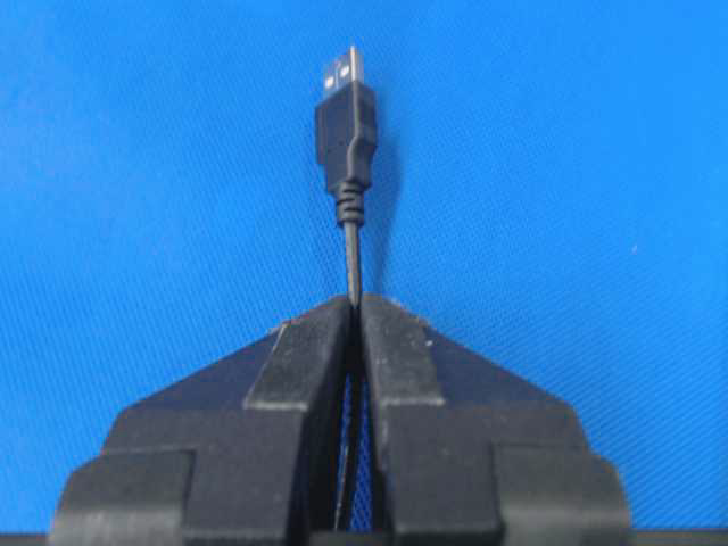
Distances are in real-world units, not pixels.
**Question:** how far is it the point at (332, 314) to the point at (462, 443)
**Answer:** 6.0 cm.

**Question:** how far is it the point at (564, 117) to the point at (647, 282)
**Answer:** 4.9 cm.

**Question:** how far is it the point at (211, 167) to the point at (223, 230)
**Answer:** 1.8 cm.

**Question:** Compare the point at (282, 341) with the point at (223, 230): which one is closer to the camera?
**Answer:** The point at (282, 341).

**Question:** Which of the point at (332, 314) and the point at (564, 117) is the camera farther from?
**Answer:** The point at (564, 117).

